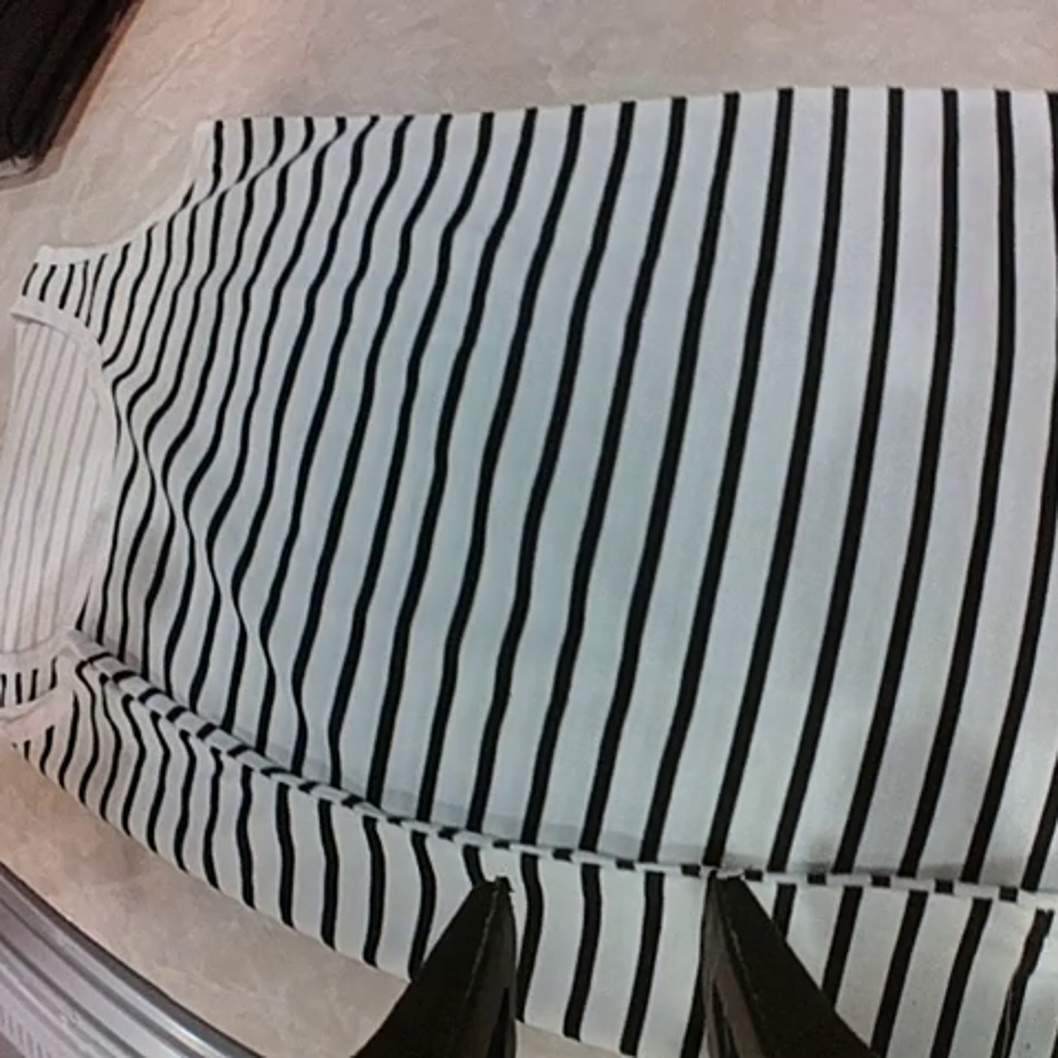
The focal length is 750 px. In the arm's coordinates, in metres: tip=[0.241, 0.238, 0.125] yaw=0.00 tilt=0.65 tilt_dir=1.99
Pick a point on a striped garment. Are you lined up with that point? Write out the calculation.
Striped garment: pixel (611, 505)
Where the gripper would land if lowered straight down: (727, 772)
Offset right in the image ≈ -0.032 m
Offset up in the image ≈ 0.077 m
Image right, in the arm's axes = (cos(yaw), sin(yaw)) = (cos(0.00), sin(0.00)) = (1.000, 0.000)
Image up, in the arm's axes = (-sin(yaw), cos(yaw)) = (0.000, 1.000)
Move = offset right · image right + offset up · image up = -0.032 · (1.000, 0.000) + 0.077 · (0.000, 1.000) = (-0.032, 0.077) m
Target = tip + move = (0.241, 0.238) + (-0.032, 0.077) = (0.209, 0.315) m
Length of the move = √((-0.032)² + 0.077²) = 0.083 m
Lined up (within 0.02 m)? 0.083 ≥ 0.02, so no
